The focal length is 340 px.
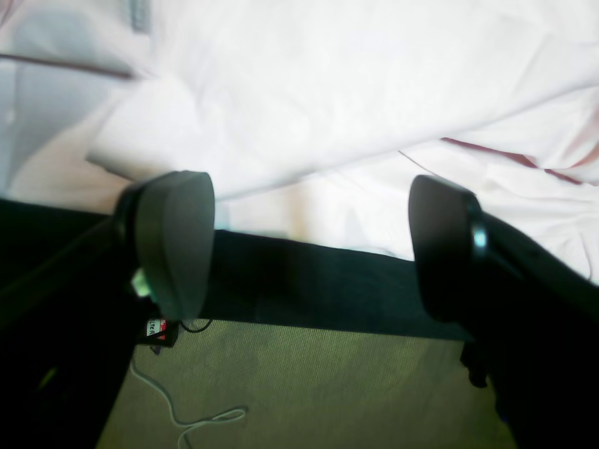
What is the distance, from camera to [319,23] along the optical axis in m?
0.160

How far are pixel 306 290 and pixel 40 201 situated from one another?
0.159 metres

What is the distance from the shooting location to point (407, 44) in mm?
164

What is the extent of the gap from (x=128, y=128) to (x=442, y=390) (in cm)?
130.8

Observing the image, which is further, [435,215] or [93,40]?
[93,40]

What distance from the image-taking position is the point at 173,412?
1.084 m

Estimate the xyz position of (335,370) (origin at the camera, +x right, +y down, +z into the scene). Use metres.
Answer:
(0.117, 0.474, 1.103)

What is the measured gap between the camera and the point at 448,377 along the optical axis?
1153 millimetres

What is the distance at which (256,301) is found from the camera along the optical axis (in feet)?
0.714

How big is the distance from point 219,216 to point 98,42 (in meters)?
0.100

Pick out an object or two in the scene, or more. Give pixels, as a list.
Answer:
- thin white cable [172, 411]

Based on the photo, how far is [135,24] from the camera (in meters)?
0.156

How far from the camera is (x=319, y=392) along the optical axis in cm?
111.8

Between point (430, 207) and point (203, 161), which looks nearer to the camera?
point (430, 207)

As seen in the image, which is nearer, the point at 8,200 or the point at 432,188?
the point at 432,188

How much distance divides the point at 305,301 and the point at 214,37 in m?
0.157

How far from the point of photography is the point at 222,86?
0.161 meters

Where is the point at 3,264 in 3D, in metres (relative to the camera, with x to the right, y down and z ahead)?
(-0.169, 0.023, 0.199)
